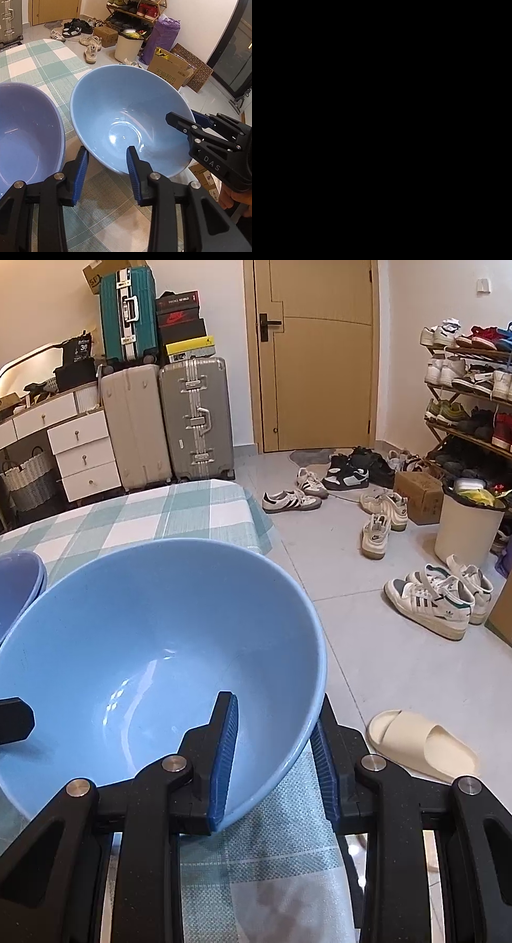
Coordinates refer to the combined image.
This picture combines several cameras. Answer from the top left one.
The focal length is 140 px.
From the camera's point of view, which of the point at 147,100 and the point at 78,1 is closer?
the point at 147,100

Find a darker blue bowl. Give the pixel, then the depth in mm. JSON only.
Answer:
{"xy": [4, 139], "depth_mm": 160}

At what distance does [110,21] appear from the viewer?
1.567 meters

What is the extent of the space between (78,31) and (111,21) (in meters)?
0.511

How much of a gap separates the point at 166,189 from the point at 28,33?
251.8 centimetres

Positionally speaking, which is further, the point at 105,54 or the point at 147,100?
the point at 105,54

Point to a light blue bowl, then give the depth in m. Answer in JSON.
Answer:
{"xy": [129, 117], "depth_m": 0.235}

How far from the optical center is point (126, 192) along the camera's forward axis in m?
0.205

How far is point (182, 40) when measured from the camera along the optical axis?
4.775 ft

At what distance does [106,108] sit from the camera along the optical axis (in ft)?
0.712

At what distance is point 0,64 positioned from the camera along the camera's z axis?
245 millimetres

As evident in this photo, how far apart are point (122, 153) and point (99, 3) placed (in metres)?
2.760

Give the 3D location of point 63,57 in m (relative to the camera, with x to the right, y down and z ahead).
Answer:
(-0.185, -0.205, 0.345)

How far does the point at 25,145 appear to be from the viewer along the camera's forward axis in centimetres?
17.5

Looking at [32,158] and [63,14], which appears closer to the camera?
[32,158]

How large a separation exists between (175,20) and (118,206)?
1766mm

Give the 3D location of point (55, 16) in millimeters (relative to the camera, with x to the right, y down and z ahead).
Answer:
(-1281, -2073, 1717)

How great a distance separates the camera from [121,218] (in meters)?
0.180

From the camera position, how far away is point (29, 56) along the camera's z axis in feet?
1.000

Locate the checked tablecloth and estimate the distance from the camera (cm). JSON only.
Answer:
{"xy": [27, 63], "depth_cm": 28.5}
